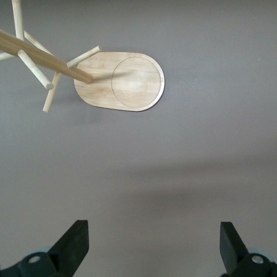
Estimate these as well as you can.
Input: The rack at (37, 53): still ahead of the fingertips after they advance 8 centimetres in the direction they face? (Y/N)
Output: Y.
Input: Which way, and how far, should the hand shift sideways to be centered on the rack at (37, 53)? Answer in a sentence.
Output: The horizontal offset in the image from the tool tip to the rack at (37, 53) is 0.184 metres left.
